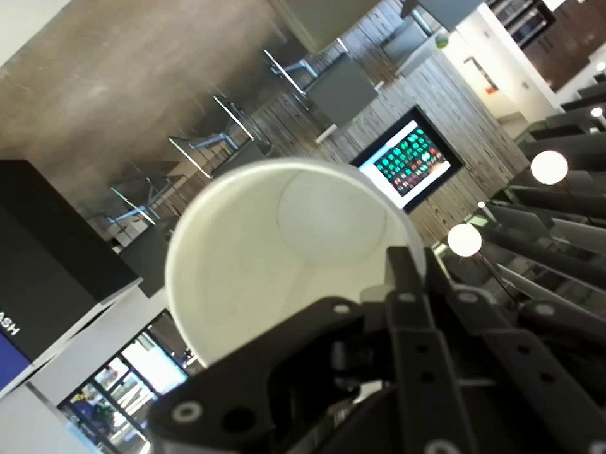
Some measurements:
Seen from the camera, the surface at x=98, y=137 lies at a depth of 2.66 m.
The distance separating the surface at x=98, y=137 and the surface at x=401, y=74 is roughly 2.92 m.
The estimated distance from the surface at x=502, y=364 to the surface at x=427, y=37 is 4.25 m.
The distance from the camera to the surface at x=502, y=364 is 0.09 m.
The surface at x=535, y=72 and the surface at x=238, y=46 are 3.59 m apart.
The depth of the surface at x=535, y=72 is 4.97 m.
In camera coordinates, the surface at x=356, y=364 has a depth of 0.12 m.
